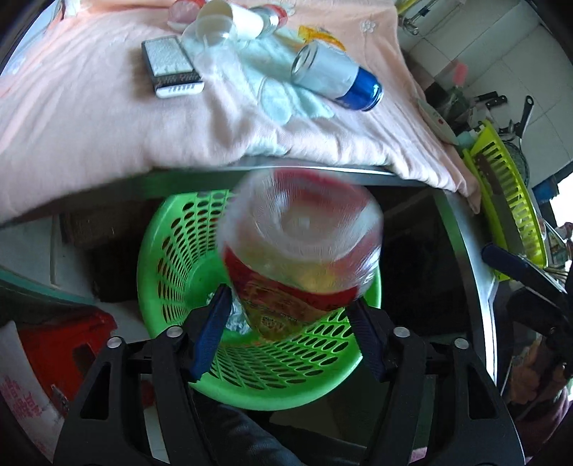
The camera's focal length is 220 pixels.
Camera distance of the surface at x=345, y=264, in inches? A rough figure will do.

approx. 3in

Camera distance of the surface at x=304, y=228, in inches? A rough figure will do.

approx. 3in

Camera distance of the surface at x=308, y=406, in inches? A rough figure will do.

approx. 29in

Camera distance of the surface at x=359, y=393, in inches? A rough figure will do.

approx. 27in

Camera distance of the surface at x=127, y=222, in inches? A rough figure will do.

approx. 19in

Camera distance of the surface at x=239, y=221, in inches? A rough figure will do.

approx. 3in

